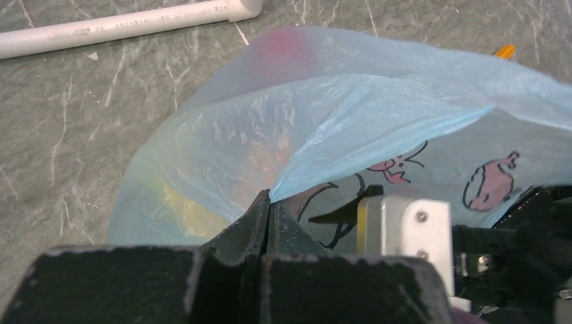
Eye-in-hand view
Is it the case that the surface at (x=25, y=61) lies farther from the camera than the surface at (x=546, y=63)? Answer yes or no.
=> no
If I'm looking through this camera, how far away is the surface at (x=16, y=257)? Answer in a sentence.
=> Its depth is about 28.9 cm.
Is it the case that the surface at (x=107, y=237) is closer to the camera than the surface at (x=135, y=80)? Answer yes or no.
=> yes
What is the true 3D distance from the surface at (x=135, y=80) to the surface at (x=16, y=257)? Tell me briefly.
=> About 22.3 cm apart.
Let me know the depth of the surface at (x=405, y=266). Tell me briefly.
=> 3.3 cm or so.
Checking: how far is the surface at (x=25, y=61) from the surface at (x=546, y=63)? Answer in a sentence.
=> That's roughly 74.6 cm.
So how far is the surface at (x=405, y=266) from the surface at (x=153, y=200)? Answer in a sentence.
=> It's about 29.5 cm.
